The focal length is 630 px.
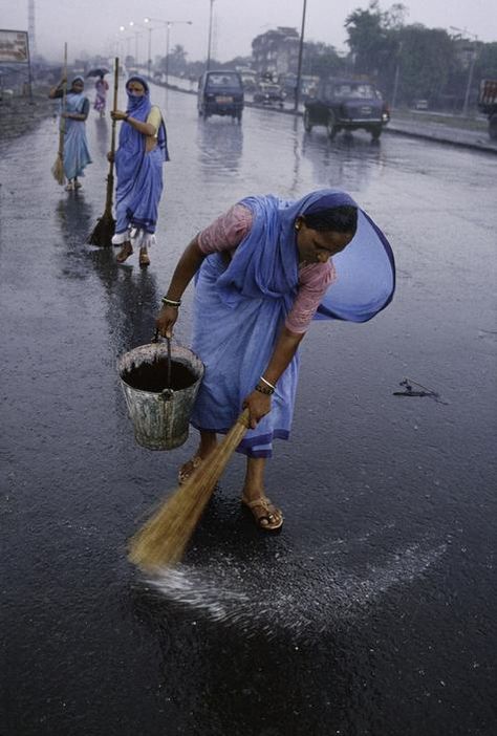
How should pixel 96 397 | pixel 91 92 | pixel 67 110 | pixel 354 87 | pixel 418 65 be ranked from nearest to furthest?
pixel 96 397 → pixel 67 110 → pixel 354 87 → pixel 91 92 → pixel 418 65

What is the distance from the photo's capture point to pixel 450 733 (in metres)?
1.98

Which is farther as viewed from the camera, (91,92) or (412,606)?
(91,92)

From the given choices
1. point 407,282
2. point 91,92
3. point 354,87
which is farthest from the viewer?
point 91,92

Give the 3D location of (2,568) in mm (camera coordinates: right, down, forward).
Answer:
(-973, 795, 2479)

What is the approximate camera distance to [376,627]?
2.36 metres

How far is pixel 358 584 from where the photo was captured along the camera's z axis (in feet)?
8.41

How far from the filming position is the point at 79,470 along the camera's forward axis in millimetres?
3152

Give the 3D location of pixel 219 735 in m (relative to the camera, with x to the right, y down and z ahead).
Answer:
(-0.09, 1.12, 1.92)

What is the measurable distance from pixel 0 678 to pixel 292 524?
136 centimetres

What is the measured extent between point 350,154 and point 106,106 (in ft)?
66.2

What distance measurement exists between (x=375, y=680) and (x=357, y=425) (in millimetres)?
1829

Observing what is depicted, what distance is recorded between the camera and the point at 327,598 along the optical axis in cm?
248

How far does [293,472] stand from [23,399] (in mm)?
1689

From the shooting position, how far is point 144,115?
6133 millimetres

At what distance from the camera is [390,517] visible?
299cm

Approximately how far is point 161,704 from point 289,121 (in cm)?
3363

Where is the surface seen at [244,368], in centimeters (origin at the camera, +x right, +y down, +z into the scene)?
(-2, 0, 273)

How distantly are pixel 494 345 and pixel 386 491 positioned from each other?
8.15 ft

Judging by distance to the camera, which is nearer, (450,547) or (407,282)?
(450,547)

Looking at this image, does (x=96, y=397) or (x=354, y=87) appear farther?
(x=354, y=87)

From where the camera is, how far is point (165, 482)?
312cm

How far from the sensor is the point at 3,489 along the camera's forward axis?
2955 mm
